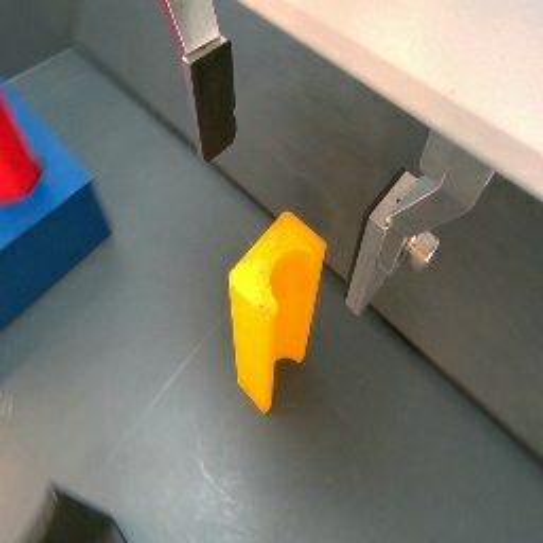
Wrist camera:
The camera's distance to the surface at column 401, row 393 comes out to 24.5 centimeters.
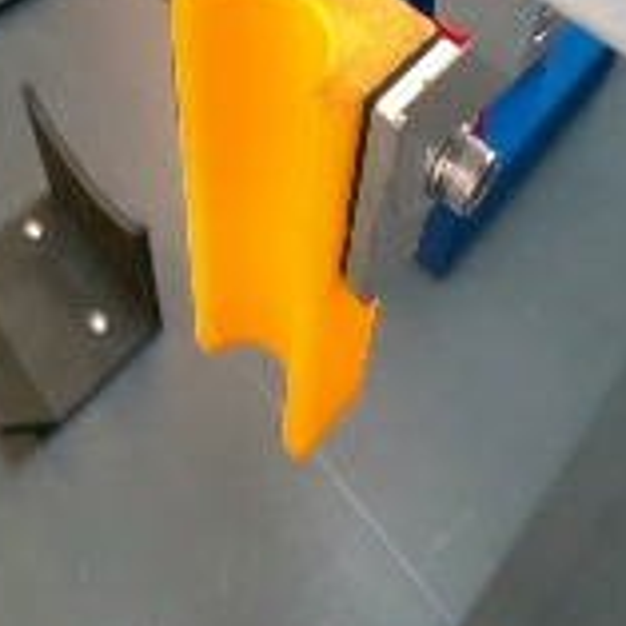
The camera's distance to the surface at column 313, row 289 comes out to 13.8 centimeters.
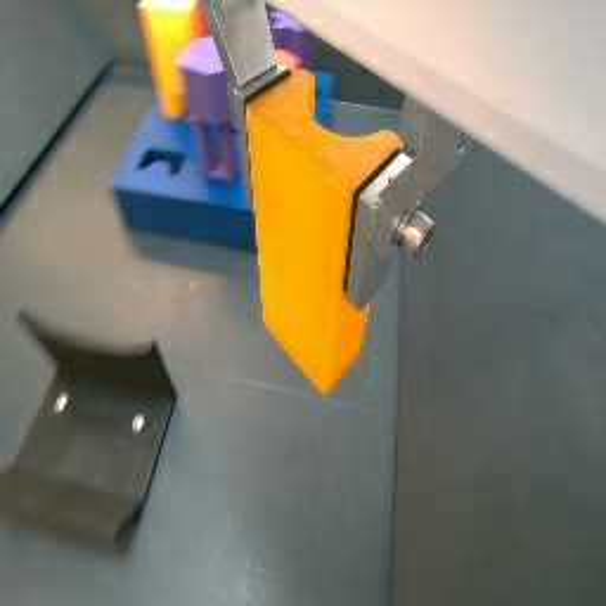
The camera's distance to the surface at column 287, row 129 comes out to 12.1 centimeters.
